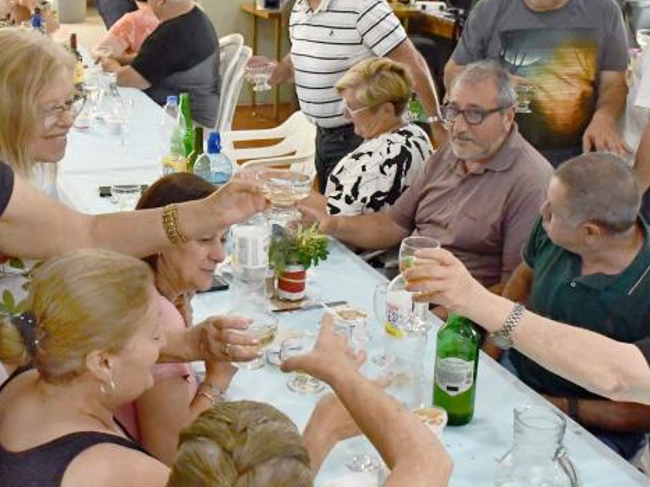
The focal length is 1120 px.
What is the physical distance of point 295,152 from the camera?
15.5 ft

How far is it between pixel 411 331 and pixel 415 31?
6280 millimetres

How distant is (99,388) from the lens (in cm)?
171

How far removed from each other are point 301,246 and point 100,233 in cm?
60

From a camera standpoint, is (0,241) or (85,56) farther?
(85,56)

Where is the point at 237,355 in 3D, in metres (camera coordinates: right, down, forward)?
(-0.17, 0.22, 2.15)

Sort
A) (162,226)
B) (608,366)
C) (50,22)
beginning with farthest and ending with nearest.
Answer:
1. (50,22)
2. (162,226)
3. (608,366)

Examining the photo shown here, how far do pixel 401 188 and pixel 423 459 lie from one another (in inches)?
86.7

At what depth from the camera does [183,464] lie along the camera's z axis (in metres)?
1.33

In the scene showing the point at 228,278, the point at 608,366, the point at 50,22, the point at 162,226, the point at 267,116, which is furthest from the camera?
the point at 267,116

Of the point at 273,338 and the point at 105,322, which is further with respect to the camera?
the point at 273,338

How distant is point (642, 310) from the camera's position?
264cm

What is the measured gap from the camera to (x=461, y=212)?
337cm

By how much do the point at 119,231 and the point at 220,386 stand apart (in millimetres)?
447

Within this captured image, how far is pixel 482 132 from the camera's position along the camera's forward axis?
129 inches

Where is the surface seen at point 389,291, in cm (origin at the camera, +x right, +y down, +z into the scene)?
(14, 11, 245)

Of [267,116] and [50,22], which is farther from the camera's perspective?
[267,116]

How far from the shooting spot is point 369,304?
115 inches

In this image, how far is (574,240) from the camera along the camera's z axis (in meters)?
2.68

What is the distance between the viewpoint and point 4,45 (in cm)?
269

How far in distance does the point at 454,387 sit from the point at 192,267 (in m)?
0.64

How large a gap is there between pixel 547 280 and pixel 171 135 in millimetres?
2203

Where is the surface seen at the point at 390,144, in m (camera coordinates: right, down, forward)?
(0.22, -0.33, 3.75)
